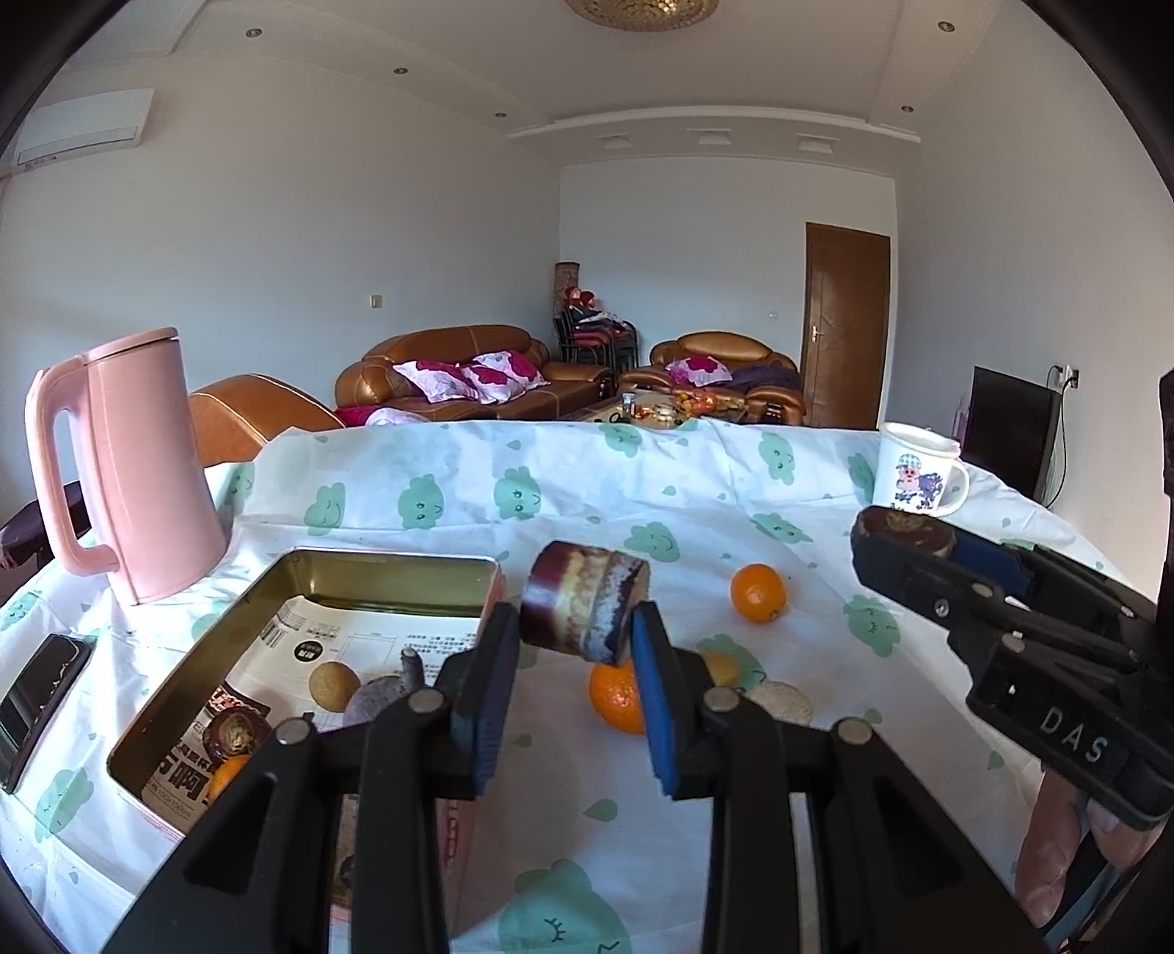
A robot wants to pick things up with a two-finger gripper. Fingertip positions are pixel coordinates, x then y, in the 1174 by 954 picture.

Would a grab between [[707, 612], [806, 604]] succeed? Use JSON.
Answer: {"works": true}

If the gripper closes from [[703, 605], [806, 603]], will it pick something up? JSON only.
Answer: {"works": true}

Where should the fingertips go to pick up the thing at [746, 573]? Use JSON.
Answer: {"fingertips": [[712, 591], [798, 613]]}

